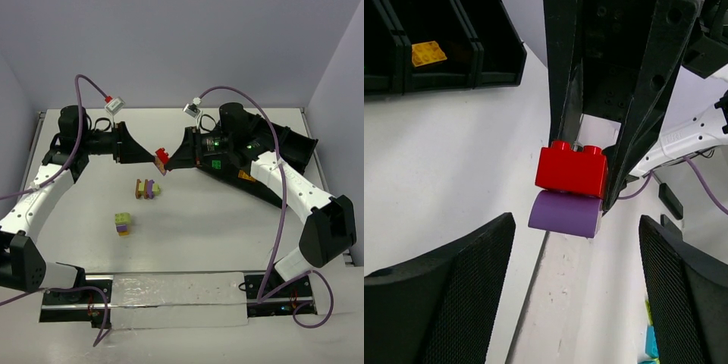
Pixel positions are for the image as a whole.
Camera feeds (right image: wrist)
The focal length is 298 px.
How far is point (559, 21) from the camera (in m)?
0.16
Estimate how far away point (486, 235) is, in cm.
11.1
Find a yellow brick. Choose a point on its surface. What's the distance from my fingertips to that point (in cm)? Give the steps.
Where the fingertips would meet: at (574, 219), depth: about 14.9 cm
Yellow brick: at (429, 53), depth: about 45.9 cm
Ahead = object depth - fingertip depth = 45.9 - 14.9 = 31.0 cm
Right of the fingertips: about -24.0 cm
Down from the fingertips: about -22.2 cm
Straight-line distance = sqrt(ahead^2 + right^2 + down^2) = sqrt(31.0^2 + (-24.0)^2 + (-22.2)^2) = 45.1 cm
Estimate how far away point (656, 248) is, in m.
0.11
